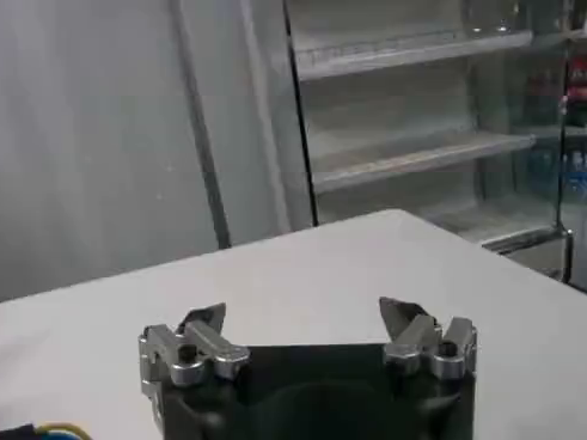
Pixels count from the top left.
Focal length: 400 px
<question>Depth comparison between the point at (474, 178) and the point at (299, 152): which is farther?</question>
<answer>The point at (474, 178).</answer>
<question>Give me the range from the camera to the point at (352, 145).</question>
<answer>1.75 metres.</answer>
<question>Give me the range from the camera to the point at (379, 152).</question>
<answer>1.62 metres.</answer>
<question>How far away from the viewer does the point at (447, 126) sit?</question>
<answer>1.83 metres.</answer>
